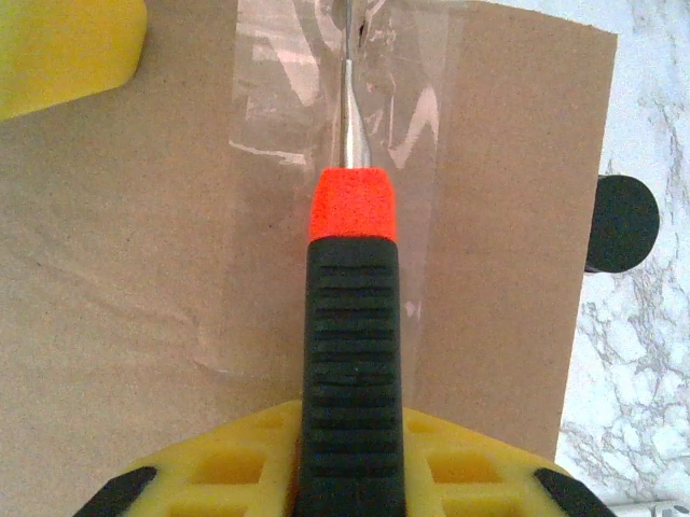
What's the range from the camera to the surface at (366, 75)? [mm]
92 mm
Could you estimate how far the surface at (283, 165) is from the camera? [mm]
91 mm
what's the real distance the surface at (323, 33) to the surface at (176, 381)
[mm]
80 mm
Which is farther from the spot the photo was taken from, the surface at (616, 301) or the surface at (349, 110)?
the surface at (616, 301)
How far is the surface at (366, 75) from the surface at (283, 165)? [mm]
27 mm
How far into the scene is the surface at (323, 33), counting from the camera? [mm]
90 mm
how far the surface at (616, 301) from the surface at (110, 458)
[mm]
330 mm
